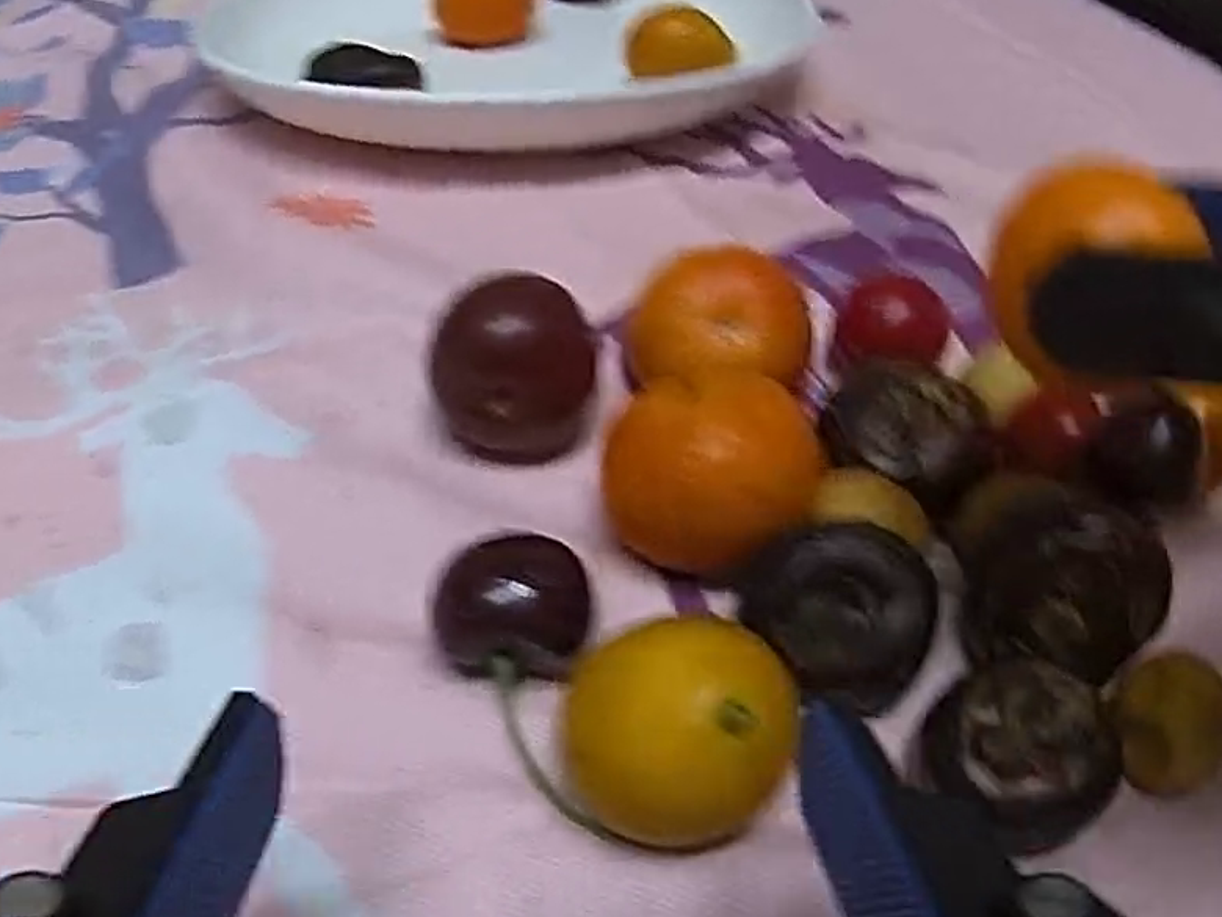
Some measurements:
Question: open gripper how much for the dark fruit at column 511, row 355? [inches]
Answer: 1.4

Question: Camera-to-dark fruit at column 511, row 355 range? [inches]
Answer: 7.9

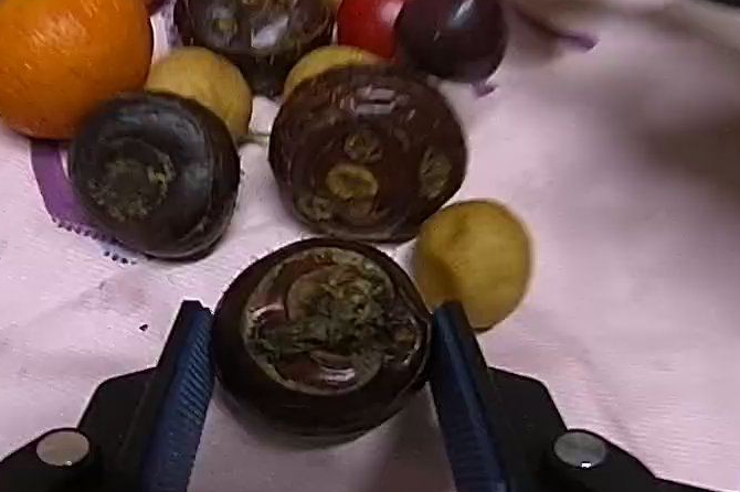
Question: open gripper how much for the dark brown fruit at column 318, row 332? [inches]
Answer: 1.4

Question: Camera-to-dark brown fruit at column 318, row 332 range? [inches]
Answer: 4.3

